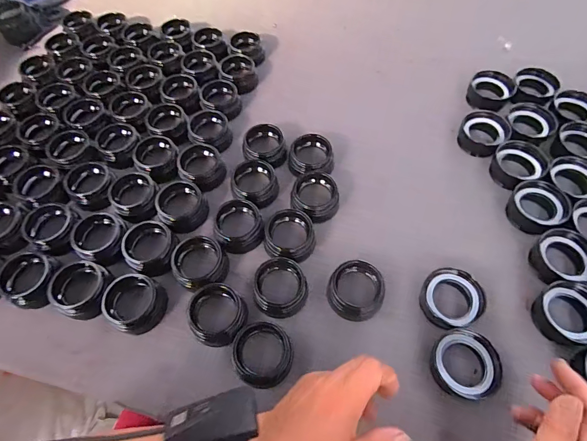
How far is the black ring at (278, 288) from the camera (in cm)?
42.1
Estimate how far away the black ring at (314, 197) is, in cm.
48.8
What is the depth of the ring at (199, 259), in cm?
44.3
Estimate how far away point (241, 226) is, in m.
0.449
